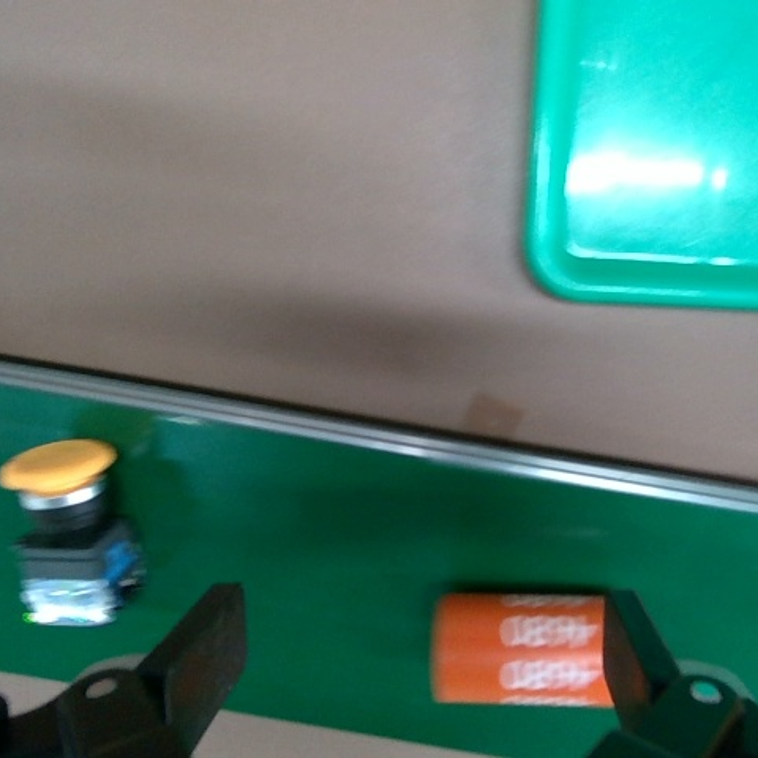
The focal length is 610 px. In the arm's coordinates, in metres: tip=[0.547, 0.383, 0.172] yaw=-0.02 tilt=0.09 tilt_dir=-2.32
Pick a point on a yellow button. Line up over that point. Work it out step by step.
Yellow button: at (63, 531)
Spot straight below the gripper: (456, 472)
Error right in the image ≈ -0.170 m
Error up in the image ≈ -0.020 m
Image right, in the arm's axes = (cos(yaw), sin(yaw)) = (cos(-0.02), sin(-0.02)) = (1.000, -0.020)
Image up, in the arm's axes = (-sin(yaw), cos(yaw)) = (0.020, 1.000)
Move = error right × image right + error up × image up = -0.170 × (1.000, -0.020) + (-0.020) × (0.020, 1.000) = (-0.170, -0.017) m
Goal = tip + move = (0.547, 0.383) + (-0.170, -0.017) = (0.377, 0.366) m
Length of the move = √((-0.170)² + (-0.017)²) = 0.171 m
Lined up already (within 0.02 m)? 0.171 ≥ 0.02, so no
